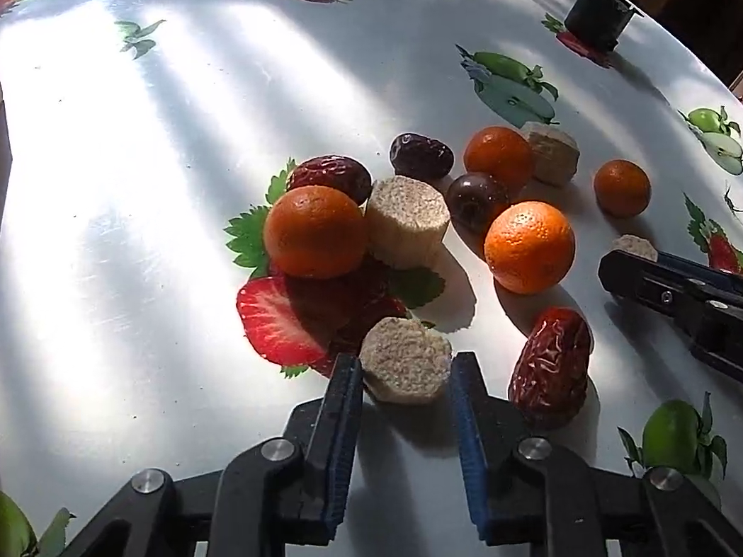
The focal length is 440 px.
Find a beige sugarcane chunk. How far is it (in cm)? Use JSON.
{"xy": [404, 360], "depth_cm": 12.5}
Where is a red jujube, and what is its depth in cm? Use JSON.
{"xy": [552, 366], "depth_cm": 12.9}
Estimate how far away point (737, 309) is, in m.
0.107
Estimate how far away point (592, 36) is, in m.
0.372
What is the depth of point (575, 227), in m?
0.207
